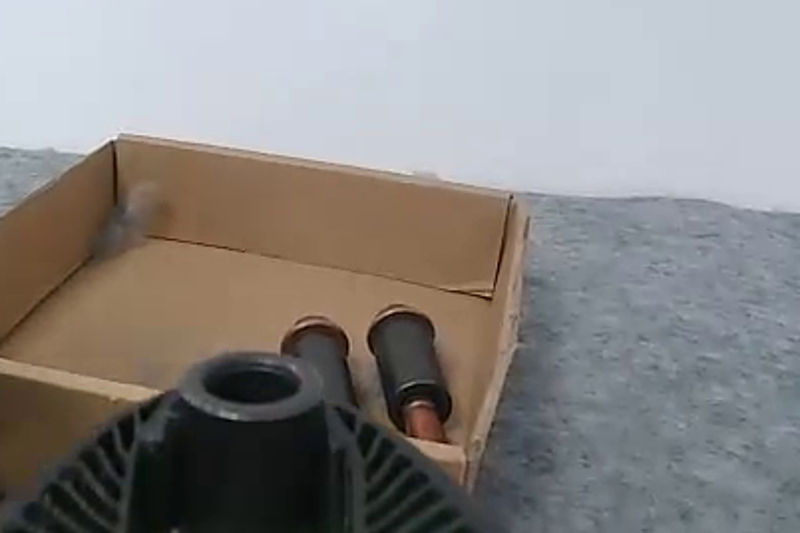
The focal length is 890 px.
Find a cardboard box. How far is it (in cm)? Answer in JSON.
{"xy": [285, 249], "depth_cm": 33.9}
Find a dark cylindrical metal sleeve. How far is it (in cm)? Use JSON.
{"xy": [255, 428], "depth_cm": 11.0}
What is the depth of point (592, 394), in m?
0.274
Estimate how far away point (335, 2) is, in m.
0.400
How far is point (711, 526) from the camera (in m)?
0.225
